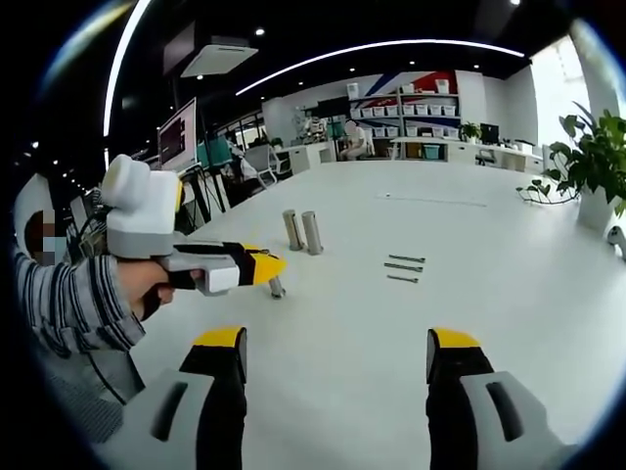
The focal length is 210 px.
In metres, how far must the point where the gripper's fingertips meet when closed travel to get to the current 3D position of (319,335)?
0.069

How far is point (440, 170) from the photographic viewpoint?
71.8cm

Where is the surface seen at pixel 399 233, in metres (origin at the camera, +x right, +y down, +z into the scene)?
(0.125, -0.010, 0.334)

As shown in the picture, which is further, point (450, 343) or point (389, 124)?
point (389, 124)

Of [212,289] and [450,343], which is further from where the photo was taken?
[212,289]

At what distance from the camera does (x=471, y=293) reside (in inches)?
7.49

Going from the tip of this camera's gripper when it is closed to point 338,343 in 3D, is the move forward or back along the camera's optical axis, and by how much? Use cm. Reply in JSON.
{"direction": "forward", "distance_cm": 5.0}

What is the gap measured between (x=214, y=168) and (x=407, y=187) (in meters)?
1.678

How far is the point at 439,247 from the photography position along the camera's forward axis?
11.04 inches

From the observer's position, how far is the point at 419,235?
0.320m

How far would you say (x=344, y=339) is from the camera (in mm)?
178

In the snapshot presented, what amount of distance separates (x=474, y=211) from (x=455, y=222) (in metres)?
0.088

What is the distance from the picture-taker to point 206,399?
0.203 feet

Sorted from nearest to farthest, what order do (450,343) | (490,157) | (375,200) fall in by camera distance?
(450,343) → (375,200) → (490,157)

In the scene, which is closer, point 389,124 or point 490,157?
point 490,157

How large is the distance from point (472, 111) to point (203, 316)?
18.852ft

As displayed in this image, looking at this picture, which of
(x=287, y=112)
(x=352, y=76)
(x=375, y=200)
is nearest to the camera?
(x=375, y=200)

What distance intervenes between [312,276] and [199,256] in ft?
0.499

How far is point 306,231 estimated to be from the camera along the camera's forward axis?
0.993 ft

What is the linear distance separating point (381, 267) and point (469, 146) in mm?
2824

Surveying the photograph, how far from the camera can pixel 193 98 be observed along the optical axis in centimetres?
47.8

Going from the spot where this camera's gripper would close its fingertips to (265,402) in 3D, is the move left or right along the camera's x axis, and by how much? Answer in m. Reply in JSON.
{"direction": "left", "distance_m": 0.053}

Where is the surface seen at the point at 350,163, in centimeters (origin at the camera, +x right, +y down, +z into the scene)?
(13.5, -40.7, 104.5)

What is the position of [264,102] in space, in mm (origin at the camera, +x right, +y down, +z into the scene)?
(-1785, -4042, 4944)

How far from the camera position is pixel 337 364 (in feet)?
0.509

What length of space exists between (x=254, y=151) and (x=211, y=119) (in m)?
0.965

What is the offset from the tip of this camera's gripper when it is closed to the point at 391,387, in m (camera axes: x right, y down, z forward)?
(0.048, 0.054, 0.001)
